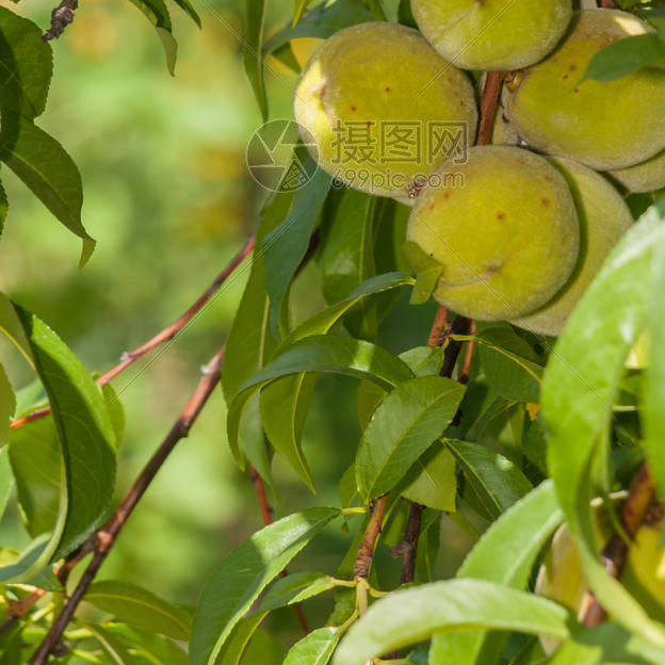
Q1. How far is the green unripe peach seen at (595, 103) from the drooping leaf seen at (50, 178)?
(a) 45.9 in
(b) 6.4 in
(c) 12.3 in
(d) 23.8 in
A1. b

